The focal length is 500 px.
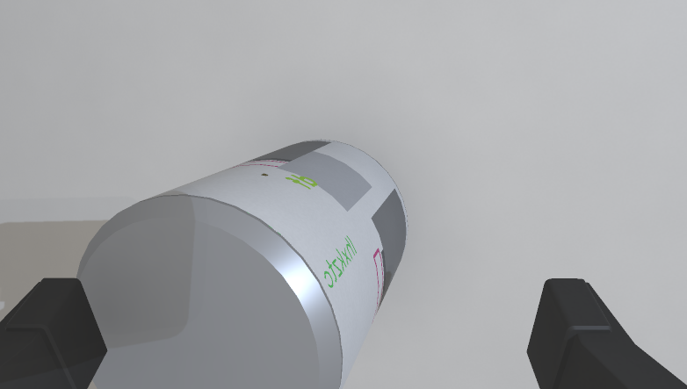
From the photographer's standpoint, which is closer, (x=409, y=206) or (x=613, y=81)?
(x=613, y=81)

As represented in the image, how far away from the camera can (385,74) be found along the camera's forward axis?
0.659 feet

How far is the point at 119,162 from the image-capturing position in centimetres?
24.6

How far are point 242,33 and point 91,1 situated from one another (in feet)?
0.25

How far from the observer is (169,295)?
0.12m

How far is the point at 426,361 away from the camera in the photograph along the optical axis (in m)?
0.23

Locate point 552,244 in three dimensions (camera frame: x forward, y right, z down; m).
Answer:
(0.199, 0.084, 0.020)

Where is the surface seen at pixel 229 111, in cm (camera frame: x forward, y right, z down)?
(22.3, -5.1, -3.7)

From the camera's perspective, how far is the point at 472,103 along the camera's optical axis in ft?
0.64

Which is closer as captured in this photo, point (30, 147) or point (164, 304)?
point (164, 304)

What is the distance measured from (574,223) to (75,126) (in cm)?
23.4

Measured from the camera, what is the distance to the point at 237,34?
0.702 ft

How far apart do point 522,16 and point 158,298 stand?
0.511 feet

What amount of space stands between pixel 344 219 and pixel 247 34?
0.366 feet

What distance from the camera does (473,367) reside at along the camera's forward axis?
220 millimetres

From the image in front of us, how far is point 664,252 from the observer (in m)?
0.19
